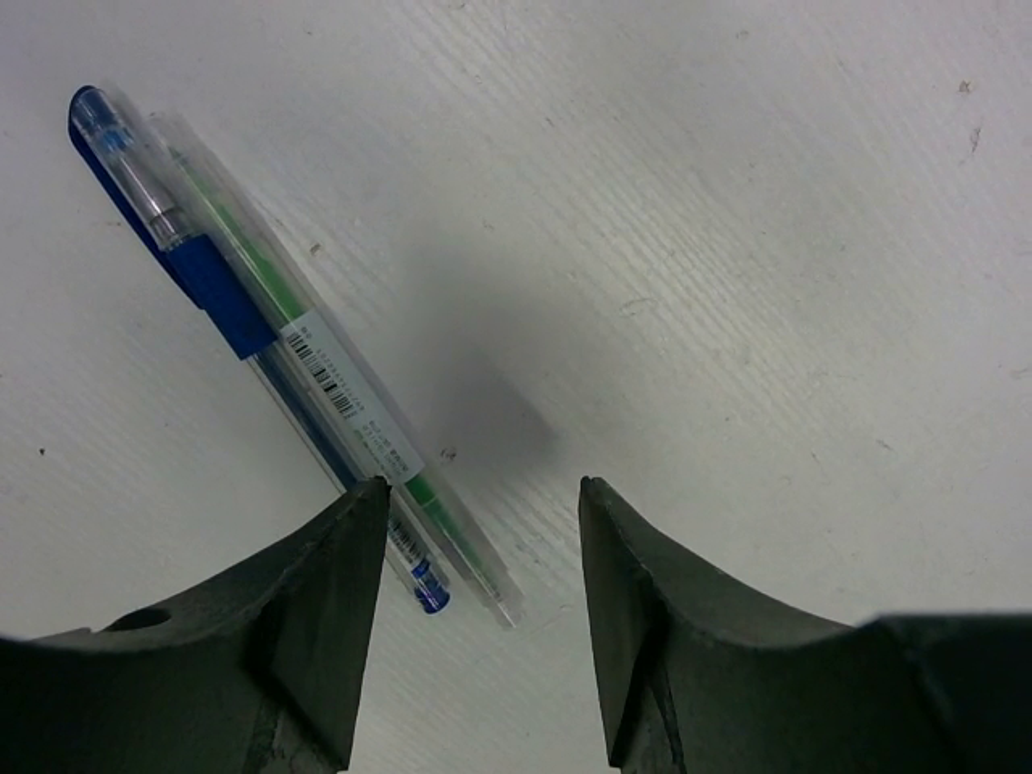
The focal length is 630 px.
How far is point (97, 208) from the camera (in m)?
0.15
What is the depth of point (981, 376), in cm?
16.7
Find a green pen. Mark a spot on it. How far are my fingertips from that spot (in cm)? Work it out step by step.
Where the fingertips would meet: at (491, 496), depth ≈ 14.8 cm
Green pen: at (374, 436), depth ≈ 16.4 cm
Forward = object depth - fingertip depth = 16.4 - 14.8 = 1.6 cm
Right of the fingertips ≈ -3.1 cm
Down from the fingertips ≈ -1.3 cm
Distance = √(forward² + right² + down²) = √(1.6² + (-3.1)² + (-1.3)²) = 3.7 cm
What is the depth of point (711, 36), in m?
0.14
